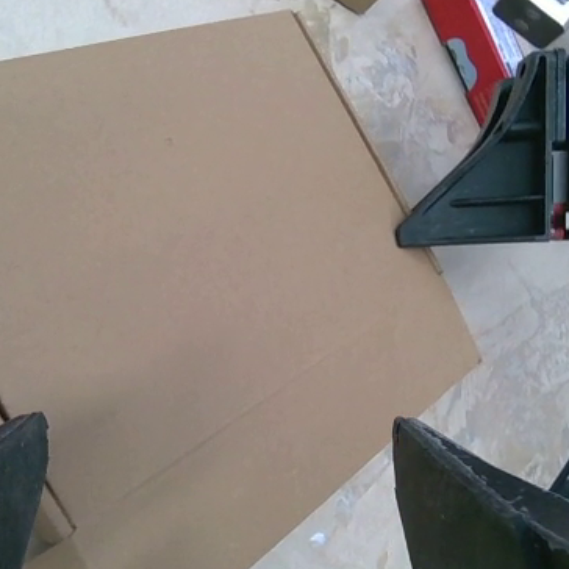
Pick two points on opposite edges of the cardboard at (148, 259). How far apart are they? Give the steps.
Actual size ≈ 23.9 cm
Edge pixels: (73, 51), (258, 559)
Size in the image = √((258 − 73)² + (559 − 51)²) = 541 px
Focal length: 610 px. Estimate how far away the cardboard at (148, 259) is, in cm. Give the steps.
Depth = focal length × actual size / size in the image = 610 × 23.9 / 541 = 26.9 cm
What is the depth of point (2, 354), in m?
0.23
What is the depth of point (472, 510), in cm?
9.6
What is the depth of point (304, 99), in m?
0.34
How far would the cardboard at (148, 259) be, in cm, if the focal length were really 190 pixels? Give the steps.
Depth = focal length × actual size / size in the image = 190 × 23.9 / 541 = 8.4 cm
